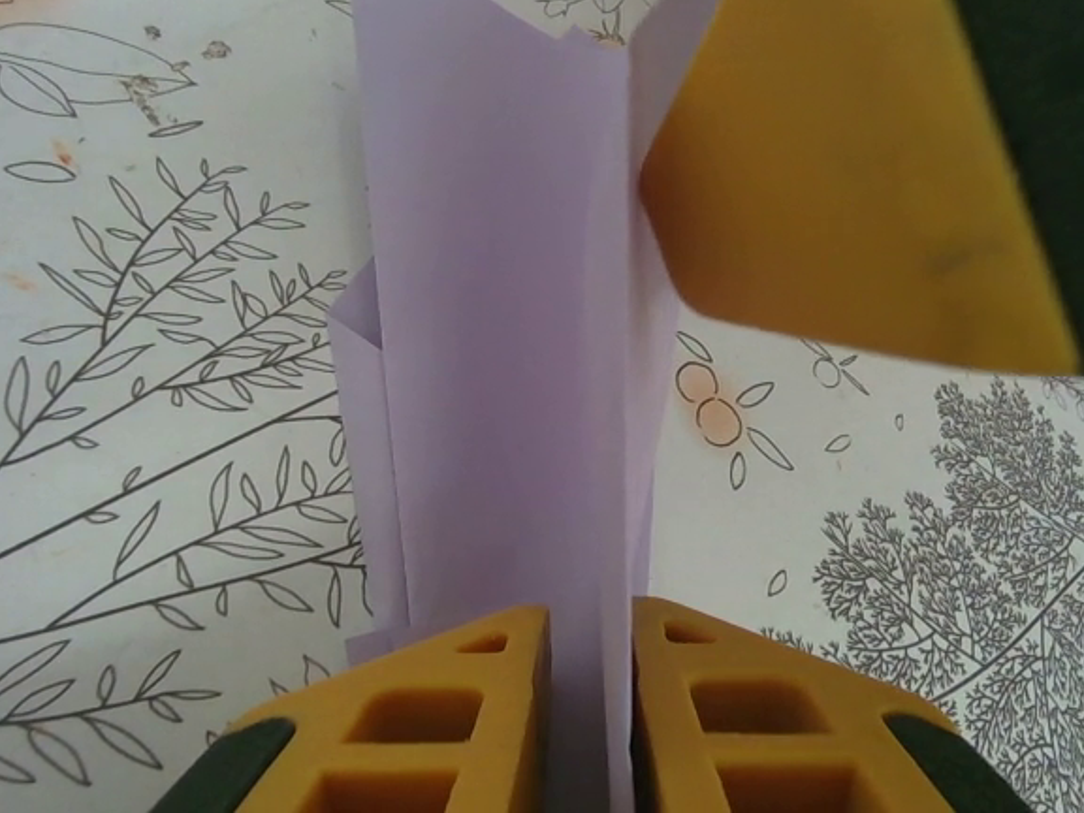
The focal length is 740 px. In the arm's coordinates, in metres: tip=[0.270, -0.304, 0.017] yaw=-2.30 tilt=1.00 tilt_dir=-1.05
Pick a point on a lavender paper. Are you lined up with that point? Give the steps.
Lavender paper: pixel (501, 454)
Spot straight below the gripper: (577, 640)
Offset right in the picture ≈ -0.011 m
Offset up in the picture ≈ 0.025 m
Picture right, in the arm's axes = (cos(yaw), sin(yaw)) = (cos(-2.30), sin(-2.30)) = (-0.666, -0.746)
Picture up, in the arm's axes = (-sin(yaw), cos(yaw)) = (0.746, -0.666)
Move = offset right × picture right + offset up × picture up = -0.011 × (-0.666, -0.746) + 0.025 × (0.746, -0.666) = (0.026, -0.008) m
Target = tip + move = (0.270, -0.304) + (0.026, -0.008) = (0.296, -0.312) m
Length of the move = √(0.026² + (-0.008)²) = 0.027 m
Lined up (within 0.02 m)? 0.027 ≥ 0.02, so no
